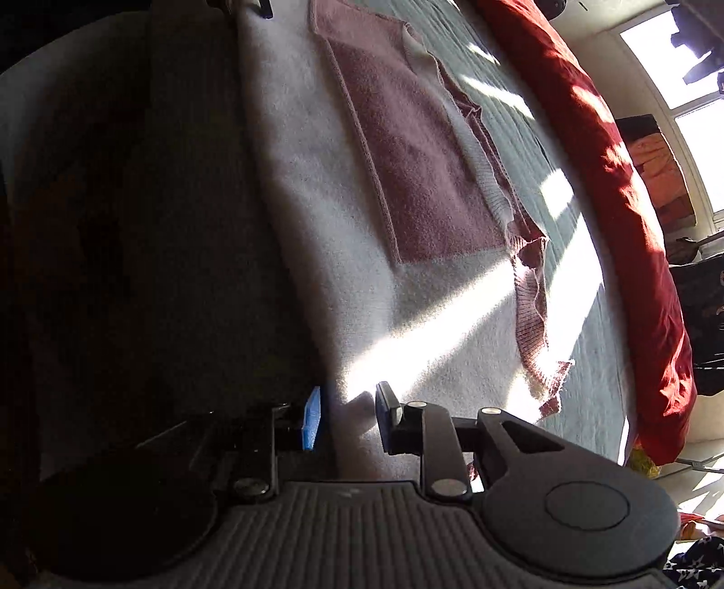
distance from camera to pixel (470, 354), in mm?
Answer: About 229 mm from the camera.
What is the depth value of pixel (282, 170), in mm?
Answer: Approximately 190 mm.
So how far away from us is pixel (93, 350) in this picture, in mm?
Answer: About 131 mm.
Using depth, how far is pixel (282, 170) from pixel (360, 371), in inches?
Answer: About 5.0 in, straight-line.
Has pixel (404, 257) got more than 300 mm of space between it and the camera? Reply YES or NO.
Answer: NO
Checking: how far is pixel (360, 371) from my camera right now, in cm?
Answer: That's 15.9 cm.
